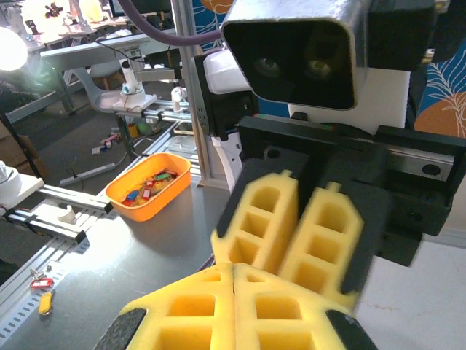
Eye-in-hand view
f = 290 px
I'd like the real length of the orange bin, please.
249mm
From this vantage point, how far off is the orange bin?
830mm
